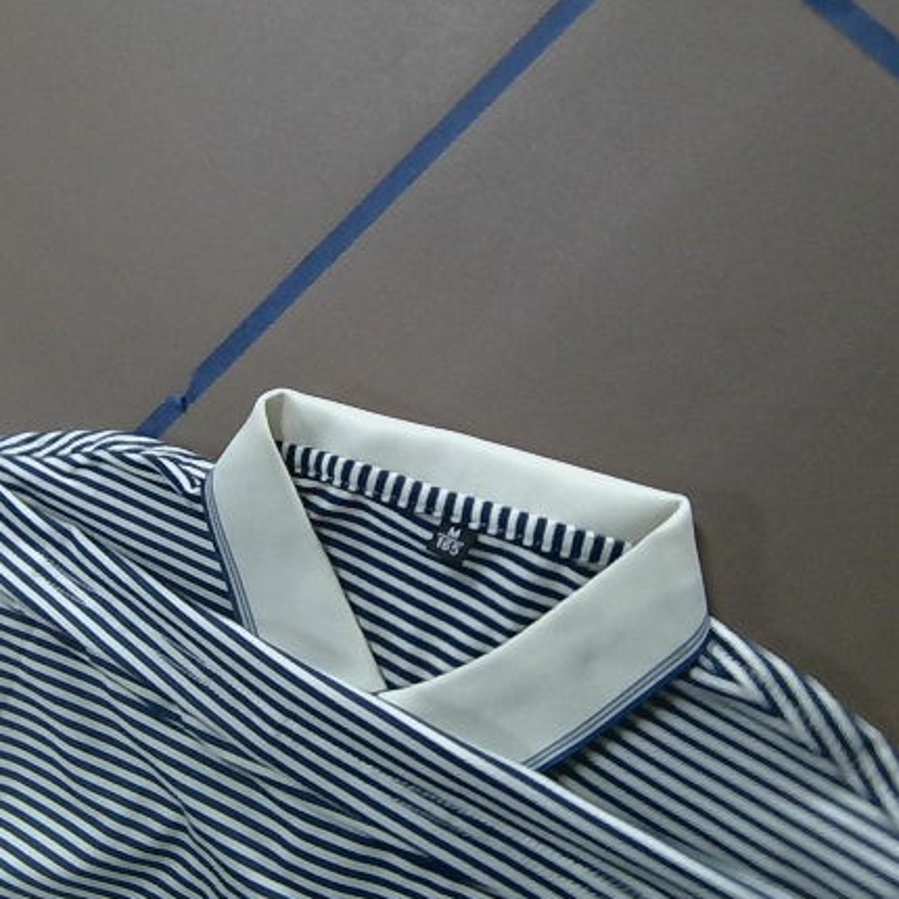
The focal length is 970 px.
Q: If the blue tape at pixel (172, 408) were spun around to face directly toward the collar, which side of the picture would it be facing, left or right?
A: Right
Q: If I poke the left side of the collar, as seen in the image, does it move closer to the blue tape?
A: No
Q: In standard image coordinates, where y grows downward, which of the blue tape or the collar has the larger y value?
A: The collar
